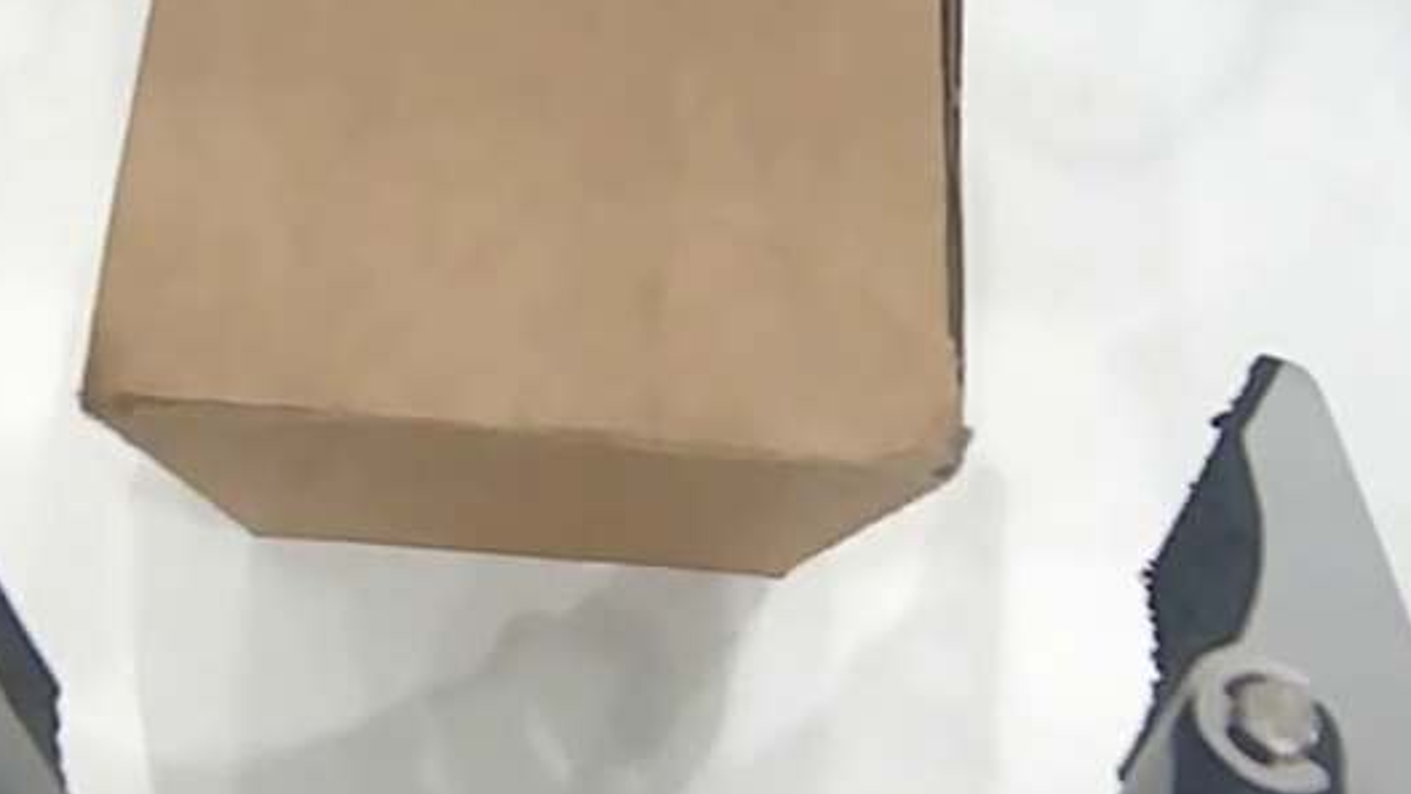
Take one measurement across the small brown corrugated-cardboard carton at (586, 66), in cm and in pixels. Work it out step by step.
Physical size ≈ 8.1 cm
Endpoints: (146, 28), (961, 100)
Apparent size = √((961 - 146)² + (100 - 28)²) = 818 px
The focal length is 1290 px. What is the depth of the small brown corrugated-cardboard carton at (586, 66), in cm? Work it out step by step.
Depth = focal length × physical size / apparent size = 1290 × 8.1 / 818 = 12.8 cm
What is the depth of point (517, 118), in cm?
12.0
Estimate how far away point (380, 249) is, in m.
0.115
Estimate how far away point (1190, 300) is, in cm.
21.5
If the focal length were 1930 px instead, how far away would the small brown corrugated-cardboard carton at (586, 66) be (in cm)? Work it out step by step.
Depth = focal length × physical size / apparent size = 1930 × 8.1 / 818 = 19.1 cm
